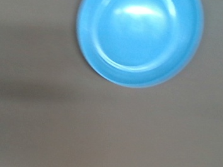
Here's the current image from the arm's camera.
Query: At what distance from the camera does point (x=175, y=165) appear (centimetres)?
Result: 50.9 centimetres
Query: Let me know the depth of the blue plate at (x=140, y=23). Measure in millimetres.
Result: 426 millimetres
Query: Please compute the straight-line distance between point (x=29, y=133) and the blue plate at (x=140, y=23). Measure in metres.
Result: 0.294 metres
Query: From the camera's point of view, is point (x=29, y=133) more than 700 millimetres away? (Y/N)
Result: N
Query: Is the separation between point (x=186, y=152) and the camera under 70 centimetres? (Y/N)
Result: Y
